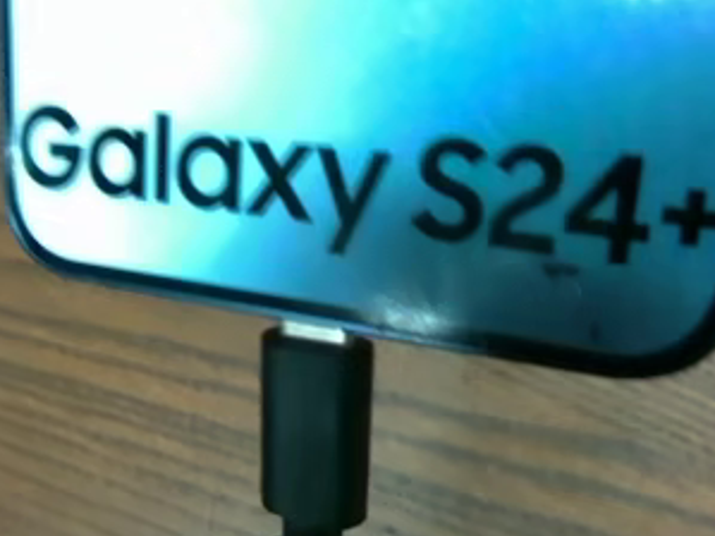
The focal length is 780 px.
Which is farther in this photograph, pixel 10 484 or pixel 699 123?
pixel 10 484

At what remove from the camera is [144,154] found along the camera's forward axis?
2.68 inches

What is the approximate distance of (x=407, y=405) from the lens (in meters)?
0.214

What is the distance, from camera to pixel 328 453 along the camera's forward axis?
0.076 m

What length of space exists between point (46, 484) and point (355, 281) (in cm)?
21.3

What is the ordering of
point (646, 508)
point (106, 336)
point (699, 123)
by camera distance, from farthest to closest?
point (106, 336)
point (646, 508)
point (699, 123)

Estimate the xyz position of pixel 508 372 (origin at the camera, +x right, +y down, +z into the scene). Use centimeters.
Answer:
(4.0, 2.8, 20.8)

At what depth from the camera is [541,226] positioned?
0.062 meters

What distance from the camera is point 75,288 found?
0.242 metres

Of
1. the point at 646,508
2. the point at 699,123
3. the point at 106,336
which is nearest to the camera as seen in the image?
the point at 699,123

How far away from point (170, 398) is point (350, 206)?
182 millimetres

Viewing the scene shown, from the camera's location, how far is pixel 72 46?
68 millimetres

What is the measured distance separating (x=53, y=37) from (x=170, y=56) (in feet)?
0.037

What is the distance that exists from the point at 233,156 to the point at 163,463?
0.609ft

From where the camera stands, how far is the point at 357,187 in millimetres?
64

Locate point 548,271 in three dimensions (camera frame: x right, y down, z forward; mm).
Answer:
(15, 0, 62)

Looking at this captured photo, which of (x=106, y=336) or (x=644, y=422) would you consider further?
(x=106, y=336)

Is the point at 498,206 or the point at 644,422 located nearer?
the point at 498,206

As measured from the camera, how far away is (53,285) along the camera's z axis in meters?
0.244

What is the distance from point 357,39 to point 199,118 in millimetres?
15

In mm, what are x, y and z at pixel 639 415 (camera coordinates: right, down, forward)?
(72, 38, 200)

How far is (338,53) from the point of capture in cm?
6.3

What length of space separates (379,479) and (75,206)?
162mm
